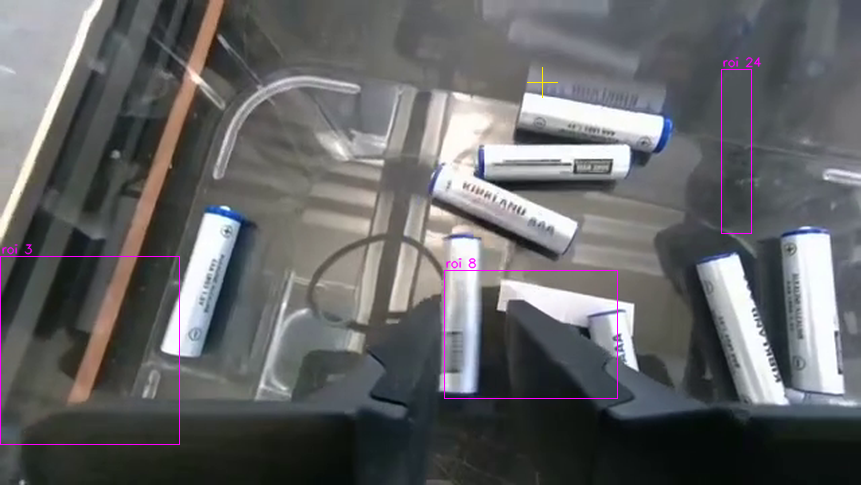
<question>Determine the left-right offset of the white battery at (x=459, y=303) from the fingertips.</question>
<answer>3 mm to the left</answer>
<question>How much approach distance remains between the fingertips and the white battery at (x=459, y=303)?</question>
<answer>13 mm</answer>
